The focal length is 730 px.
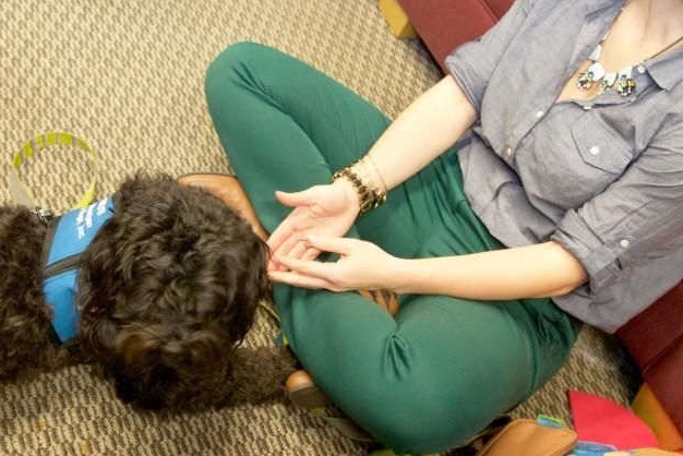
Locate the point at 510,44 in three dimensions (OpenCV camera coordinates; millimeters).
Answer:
(306, -334, 1320)

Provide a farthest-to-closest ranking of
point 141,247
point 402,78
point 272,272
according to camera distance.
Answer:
point 402,78
point 272,272
point 141,247

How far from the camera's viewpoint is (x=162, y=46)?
1.84 m

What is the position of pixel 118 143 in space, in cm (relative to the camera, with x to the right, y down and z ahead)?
(-51, -19, 166)

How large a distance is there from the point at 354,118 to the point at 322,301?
0.40 metres

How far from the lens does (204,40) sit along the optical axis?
189cm

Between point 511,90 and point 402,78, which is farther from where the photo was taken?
point 402,78

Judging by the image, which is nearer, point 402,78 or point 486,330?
point 486,330

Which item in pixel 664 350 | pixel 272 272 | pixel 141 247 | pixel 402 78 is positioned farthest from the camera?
pixel 402 78

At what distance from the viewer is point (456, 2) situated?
5.95 feet

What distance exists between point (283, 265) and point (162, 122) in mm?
626

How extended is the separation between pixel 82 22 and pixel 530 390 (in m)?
1.37

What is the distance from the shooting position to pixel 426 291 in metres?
1.26

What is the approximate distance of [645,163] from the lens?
3.70 feet

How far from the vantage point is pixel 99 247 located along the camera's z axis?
111 cm

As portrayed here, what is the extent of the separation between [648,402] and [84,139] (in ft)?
4.50

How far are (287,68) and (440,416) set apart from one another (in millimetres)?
715

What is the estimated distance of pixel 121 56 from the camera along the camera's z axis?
5.89ft

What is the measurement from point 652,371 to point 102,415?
3.65 feet

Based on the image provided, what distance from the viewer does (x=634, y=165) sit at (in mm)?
1149

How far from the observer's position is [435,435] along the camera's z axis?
1233 millimetres

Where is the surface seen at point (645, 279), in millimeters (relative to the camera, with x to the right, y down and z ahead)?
(516, 87, 1263)

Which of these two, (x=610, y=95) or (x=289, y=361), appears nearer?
(x=610, y=95)
